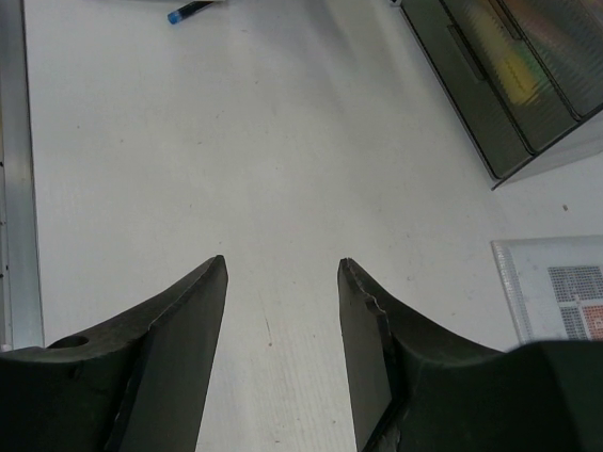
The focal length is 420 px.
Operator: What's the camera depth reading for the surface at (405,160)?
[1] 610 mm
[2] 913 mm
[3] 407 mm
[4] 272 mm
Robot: 3
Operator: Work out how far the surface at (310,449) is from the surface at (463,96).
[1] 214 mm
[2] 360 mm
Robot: 2
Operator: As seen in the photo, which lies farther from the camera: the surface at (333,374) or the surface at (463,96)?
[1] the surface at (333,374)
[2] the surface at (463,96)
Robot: 2
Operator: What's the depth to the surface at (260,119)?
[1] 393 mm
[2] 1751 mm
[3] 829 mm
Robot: 1
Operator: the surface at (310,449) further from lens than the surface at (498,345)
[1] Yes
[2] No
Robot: 2
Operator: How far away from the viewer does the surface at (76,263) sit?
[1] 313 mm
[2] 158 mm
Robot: 1
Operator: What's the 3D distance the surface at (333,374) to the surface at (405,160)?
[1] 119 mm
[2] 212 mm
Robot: 2
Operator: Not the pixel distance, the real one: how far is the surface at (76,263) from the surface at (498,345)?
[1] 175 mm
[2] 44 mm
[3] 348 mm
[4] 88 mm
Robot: 3
